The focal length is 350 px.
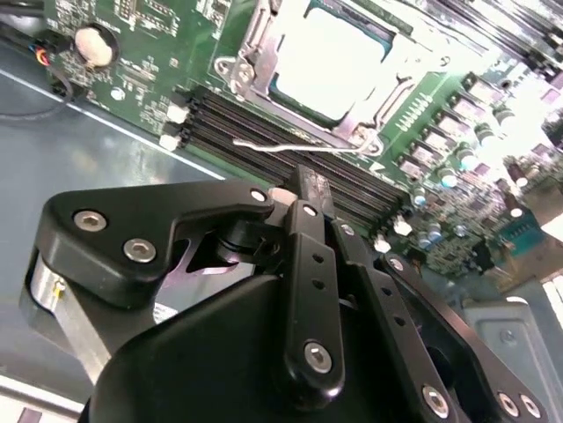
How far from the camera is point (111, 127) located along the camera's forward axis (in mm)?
213

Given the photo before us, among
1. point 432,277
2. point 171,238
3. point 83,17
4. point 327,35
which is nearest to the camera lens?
point 171,238

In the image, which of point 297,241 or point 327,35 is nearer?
point 297,241

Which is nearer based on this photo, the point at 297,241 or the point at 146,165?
the point at 297,241

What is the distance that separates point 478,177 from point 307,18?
0.131 meters

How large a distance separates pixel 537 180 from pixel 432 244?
0.242 feet

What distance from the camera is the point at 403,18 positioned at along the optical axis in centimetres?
15.4

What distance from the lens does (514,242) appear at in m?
0.219

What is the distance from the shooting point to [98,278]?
69 millimetres

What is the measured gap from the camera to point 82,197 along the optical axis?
0.078m

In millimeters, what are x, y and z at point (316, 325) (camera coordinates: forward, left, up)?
(71, -7, -24)

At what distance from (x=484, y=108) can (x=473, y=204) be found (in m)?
0.063

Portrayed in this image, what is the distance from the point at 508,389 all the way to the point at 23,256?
17.6 centimetres

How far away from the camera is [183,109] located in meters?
0.188

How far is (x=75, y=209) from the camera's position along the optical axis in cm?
7.5

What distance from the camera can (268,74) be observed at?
0.176 m

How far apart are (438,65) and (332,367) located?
0.504ft

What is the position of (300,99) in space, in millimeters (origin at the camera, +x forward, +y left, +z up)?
(181, -10, 57)

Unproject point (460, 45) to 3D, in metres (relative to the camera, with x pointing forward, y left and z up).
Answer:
(0.158, -0.082, 0.075)

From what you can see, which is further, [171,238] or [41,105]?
[41,105]

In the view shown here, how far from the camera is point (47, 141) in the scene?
0.186 m

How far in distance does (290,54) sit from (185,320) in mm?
140

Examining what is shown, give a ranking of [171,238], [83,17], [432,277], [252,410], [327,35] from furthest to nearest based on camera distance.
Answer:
[432,277]
[83,17]
[327,35]
[171,238]
[252,410]
